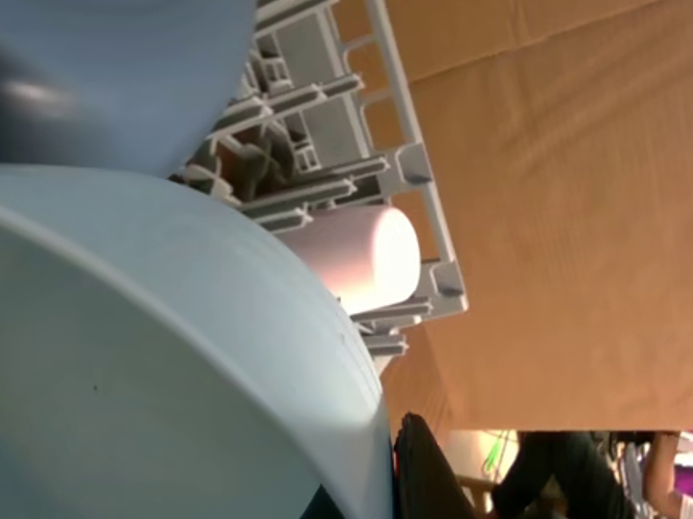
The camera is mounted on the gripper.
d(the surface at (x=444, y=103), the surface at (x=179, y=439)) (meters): 0.40
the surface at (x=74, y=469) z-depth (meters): 0.15
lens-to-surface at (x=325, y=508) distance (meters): 0.06
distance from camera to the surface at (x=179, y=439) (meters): 0.14
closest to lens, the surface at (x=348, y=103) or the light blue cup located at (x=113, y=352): light blue cup located at (x=113, y=352)
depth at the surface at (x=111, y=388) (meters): 0.14
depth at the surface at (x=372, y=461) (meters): 0.07
